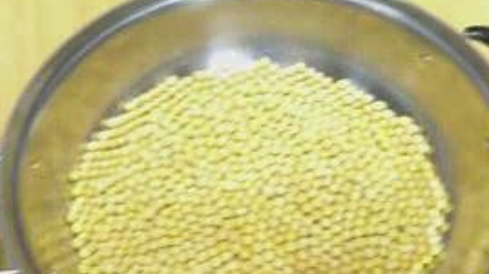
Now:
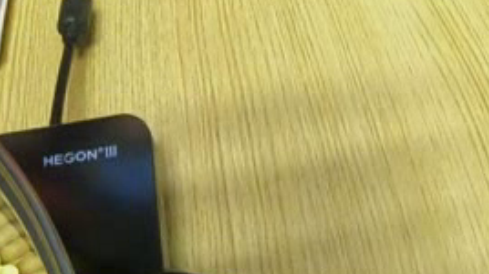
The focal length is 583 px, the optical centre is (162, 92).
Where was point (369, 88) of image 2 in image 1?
hidden
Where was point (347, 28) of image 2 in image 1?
hidden
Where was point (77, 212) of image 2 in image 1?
out of view
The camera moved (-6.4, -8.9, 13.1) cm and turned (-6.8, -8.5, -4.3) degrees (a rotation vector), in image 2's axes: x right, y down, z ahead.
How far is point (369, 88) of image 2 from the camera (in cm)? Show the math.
In image 1: hidden, so can't triangulate
Depth ≈ 30.4 cm
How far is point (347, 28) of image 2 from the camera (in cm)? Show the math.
In image 1: hidden, so can't triangulate
Depth ≈ 33.2 cm
